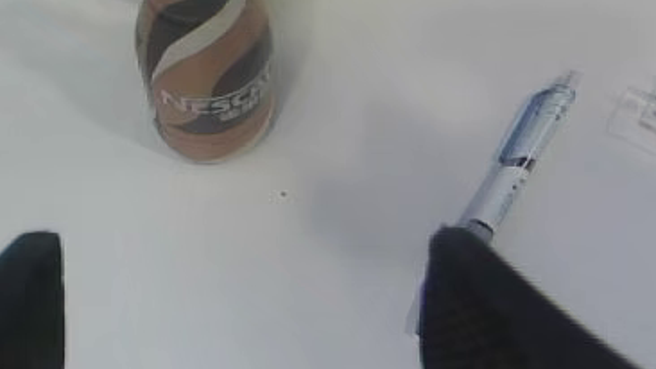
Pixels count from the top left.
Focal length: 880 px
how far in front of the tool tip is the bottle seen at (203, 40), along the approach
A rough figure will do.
20 centimeters

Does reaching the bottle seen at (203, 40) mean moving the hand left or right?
left

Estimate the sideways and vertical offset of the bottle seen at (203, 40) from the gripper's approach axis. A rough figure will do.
left 1 centimeter; down 4 centimeters

